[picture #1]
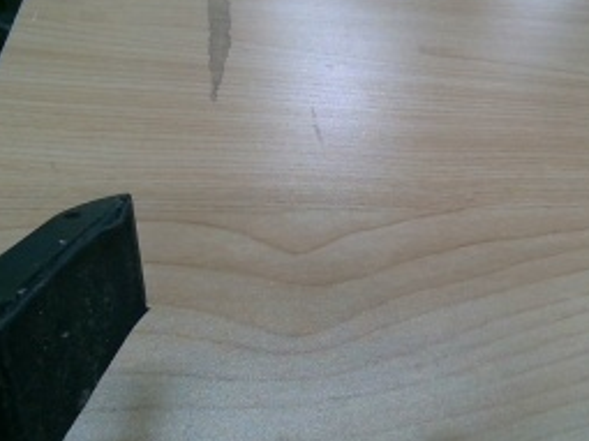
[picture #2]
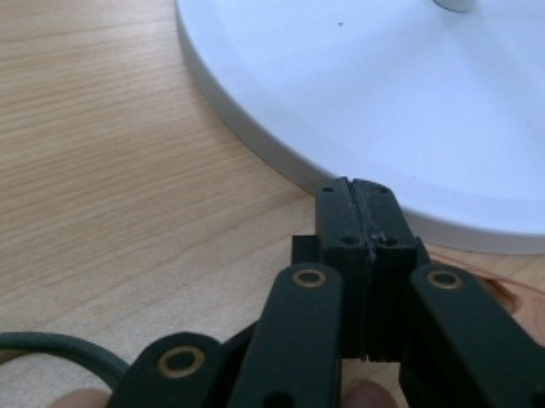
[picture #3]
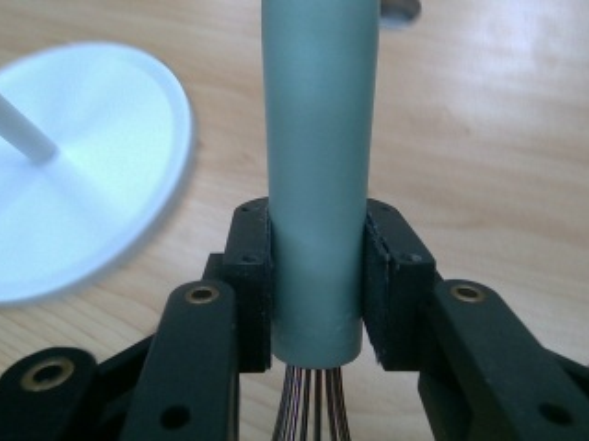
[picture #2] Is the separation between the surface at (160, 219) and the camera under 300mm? Yes.
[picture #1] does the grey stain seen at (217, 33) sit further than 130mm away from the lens Yes.
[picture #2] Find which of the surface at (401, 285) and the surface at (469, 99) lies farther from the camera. surface at (469, 99)
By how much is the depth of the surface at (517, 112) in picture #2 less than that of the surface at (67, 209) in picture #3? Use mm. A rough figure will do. 122
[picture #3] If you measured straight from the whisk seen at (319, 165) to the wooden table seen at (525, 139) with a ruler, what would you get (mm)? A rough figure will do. 218
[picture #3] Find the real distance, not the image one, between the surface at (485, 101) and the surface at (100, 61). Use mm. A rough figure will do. 280
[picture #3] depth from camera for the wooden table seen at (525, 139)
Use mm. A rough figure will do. 246
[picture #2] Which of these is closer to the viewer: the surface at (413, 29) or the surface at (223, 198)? surface at (223, 198)
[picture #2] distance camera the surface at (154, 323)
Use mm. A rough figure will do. 97
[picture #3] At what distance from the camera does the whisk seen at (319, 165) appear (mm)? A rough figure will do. 81
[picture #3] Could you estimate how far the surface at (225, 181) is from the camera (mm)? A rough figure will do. 259
